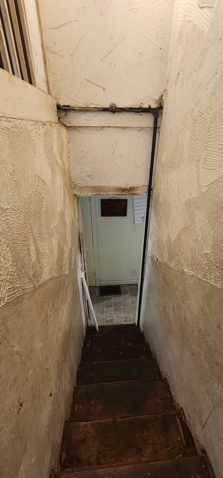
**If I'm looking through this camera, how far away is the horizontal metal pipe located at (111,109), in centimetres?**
Somewhere near 172.6 centimetres.

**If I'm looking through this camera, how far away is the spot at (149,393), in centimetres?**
Somewhere near 174.9 centimetres.

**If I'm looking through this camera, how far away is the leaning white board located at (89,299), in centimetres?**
Somewhere near 256.6 centimetres.

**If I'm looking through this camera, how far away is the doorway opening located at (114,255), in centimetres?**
Somewhere near 402.9 centimetres.

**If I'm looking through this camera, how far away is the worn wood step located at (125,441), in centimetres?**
Somewhere near 147.4 centimetres.

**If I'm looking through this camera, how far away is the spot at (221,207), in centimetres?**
Somewhere near 105.7 centimetres.

